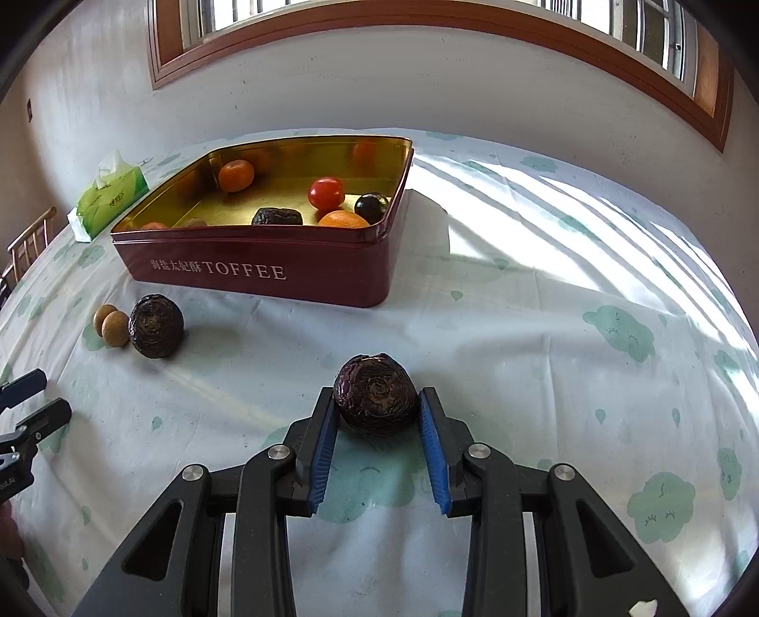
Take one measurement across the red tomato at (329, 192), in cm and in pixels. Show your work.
Actual size ≈ 3.1 cm
Opposite edges: (309, 203), (343, 186)
Size in pixels = √((343 - 309)² + (203 - 186)²) = 38 px
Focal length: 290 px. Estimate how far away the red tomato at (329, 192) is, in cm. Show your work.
Depth = focal length · actual size / size in pixels = 290 · 3.1 / 38 = 23.7 cm
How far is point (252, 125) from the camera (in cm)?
56.2
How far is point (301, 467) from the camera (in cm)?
7.1
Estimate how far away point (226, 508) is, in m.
0.062
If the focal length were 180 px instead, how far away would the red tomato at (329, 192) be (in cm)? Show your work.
Depth = focal length · actual size / size in pixels = 180 · 3.1 / 38 = 14.7 cm
